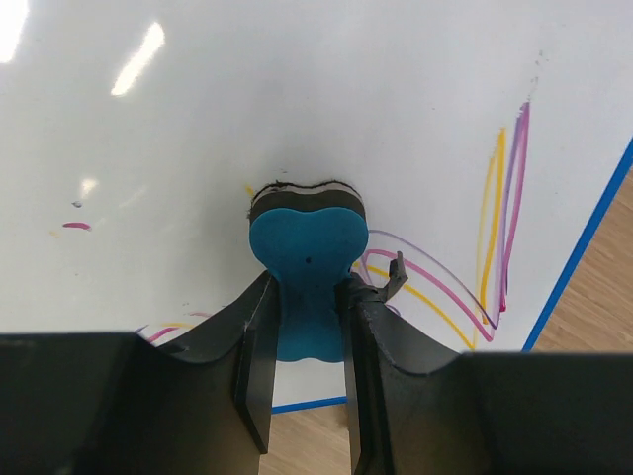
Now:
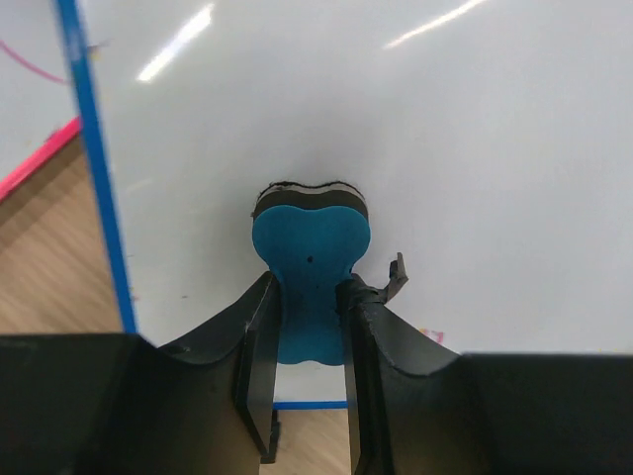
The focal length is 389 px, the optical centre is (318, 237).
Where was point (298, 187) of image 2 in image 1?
moved
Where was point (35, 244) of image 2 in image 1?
out of view
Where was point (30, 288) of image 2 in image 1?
out of view
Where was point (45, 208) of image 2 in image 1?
out of view
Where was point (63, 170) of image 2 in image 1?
out of view
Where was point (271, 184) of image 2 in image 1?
moved
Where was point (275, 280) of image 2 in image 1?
on the gripper
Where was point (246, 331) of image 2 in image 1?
on the gripper
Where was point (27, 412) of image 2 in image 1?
on the gripper
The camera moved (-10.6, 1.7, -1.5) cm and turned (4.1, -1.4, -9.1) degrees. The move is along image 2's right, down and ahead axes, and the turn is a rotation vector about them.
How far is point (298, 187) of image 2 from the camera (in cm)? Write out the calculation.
In image 1: it moved, so can't triangulate
Estimated depth ≈ 13.2 cm
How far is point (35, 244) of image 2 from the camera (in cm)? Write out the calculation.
In image 1: out of view, so can't triangulate
Estimated depth ≈ 21.7 cm
